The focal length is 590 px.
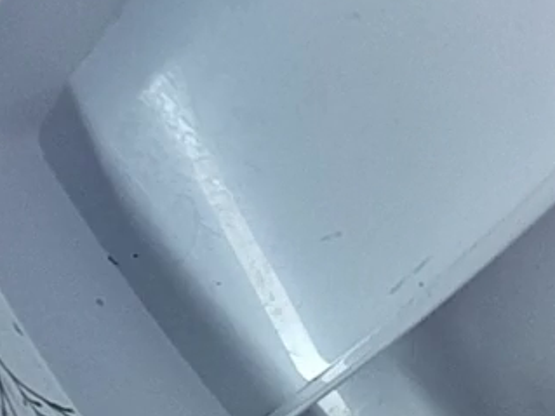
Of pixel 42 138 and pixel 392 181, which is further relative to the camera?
pixel 42 138

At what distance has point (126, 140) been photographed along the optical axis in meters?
0.146

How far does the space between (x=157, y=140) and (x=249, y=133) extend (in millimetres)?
26

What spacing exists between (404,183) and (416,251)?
0.014m

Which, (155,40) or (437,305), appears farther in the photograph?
(155,40)

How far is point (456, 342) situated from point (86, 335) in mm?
83

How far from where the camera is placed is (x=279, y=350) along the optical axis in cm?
13.2

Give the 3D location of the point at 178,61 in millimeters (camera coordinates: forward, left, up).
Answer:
(138, 24, 34)

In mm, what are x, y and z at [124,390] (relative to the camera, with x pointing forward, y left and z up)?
(131, 36, -43)

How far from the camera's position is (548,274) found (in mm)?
105

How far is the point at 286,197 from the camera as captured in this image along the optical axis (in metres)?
0.128

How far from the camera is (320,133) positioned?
0.122m

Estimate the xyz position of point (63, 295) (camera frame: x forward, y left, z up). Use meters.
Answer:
(0.137, 0.052, -0.021)

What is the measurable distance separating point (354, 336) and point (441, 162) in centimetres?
4.2

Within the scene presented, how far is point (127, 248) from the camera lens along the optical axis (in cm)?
14.8

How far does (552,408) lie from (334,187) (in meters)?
0.065

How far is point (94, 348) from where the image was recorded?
133 mm

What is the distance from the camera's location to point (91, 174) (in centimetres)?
15.1

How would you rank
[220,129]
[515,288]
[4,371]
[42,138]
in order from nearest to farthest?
[515,288]
[220,129]
[42,138]
[4,371]

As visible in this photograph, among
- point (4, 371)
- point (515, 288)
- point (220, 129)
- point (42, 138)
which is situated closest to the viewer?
point (515, 288)

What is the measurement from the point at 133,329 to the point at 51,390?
0.179 ft

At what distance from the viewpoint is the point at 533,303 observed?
0.107 meters

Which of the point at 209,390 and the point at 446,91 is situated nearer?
the point at 446,91
